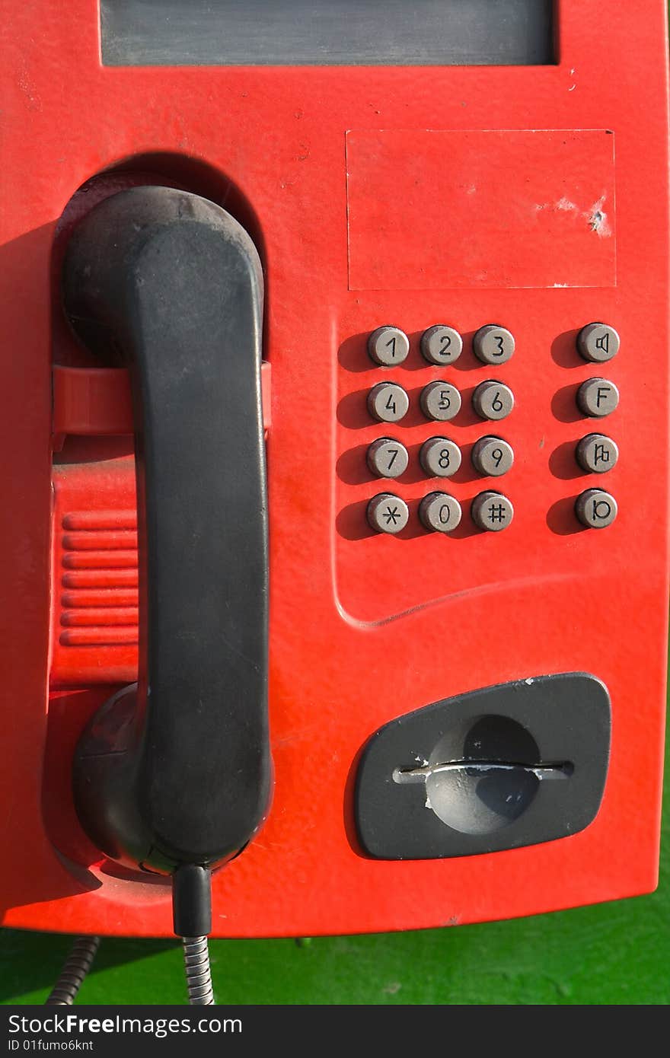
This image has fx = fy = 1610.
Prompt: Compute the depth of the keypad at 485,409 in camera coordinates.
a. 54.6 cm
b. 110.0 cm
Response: a

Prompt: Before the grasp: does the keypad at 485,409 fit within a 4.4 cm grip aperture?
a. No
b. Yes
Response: a

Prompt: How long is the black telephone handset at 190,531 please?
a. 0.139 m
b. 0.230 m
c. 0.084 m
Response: b

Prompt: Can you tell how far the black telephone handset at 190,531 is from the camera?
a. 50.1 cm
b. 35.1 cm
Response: a

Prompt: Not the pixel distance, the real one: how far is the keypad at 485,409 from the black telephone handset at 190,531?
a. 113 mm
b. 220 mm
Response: a

